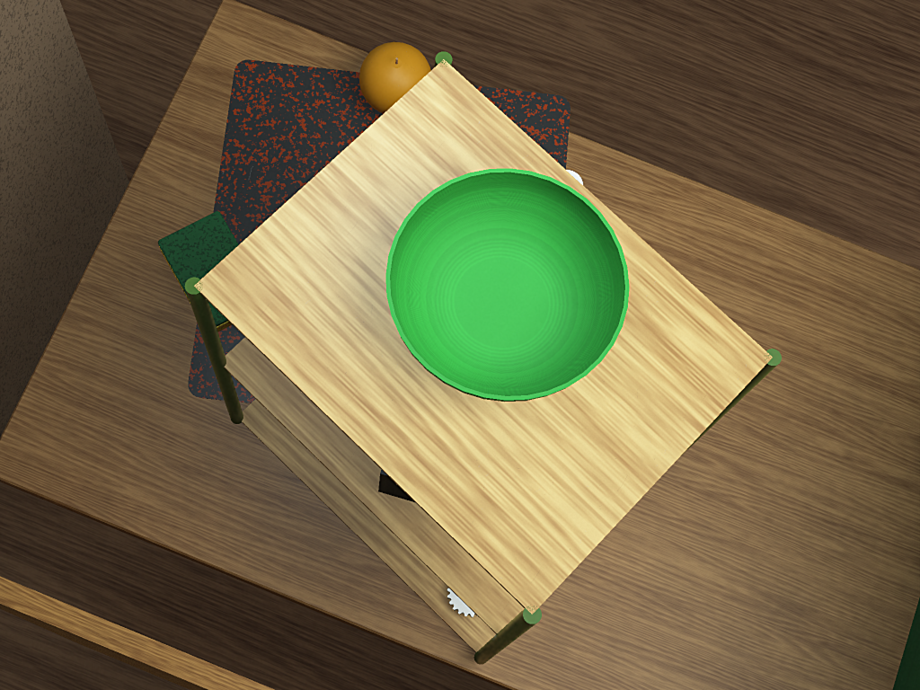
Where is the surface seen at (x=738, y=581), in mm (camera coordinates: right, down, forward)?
(281, 239, 1453)

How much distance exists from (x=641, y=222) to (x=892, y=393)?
322mm

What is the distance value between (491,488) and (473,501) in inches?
0.64

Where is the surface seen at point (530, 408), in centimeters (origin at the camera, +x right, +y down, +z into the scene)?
(5.2, 4.6, 105.3)

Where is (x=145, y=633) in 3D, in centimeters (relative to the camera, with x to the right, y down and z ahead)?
(-47.6, 43.8, 218.1)

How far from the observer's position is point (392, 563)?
1427 mm

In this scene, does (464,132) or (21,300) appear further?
(21,300)

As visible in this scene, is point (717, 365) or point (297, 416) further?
point (297, 416)

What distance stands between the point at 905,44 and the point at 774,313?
1.228 metres

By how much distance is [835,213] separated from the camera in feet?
8.068

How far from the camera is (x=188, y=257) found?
1480 millimetres

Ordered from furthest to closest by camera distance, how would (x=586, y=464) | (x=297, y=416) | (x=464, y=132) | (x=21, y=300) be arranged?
1. (x=21, y=300)
2. (x=297, y=416)
3. (x=464, y=132)
4. (x=586, y=464)

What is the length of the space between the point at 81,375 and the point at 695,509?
64.1cm

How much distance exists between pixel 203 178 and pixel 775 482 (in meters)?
0.680

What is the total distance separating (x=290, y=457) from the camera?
57.08 inches

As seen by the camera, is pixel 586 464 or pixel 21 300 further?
pixel 21 300

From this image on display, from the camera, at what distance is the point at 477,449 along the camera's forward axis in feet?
3.416

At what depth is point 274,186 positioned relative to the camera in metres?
1.536

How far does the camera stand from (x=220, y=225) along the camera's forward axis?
1492 mm

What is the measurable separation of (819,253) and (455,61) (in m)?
1.083

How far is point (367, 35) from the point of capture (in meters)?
2.490

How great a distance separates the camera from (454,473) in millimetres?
1035

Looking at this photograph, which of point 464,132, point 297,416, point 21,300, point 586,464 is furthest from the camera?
point 21,300
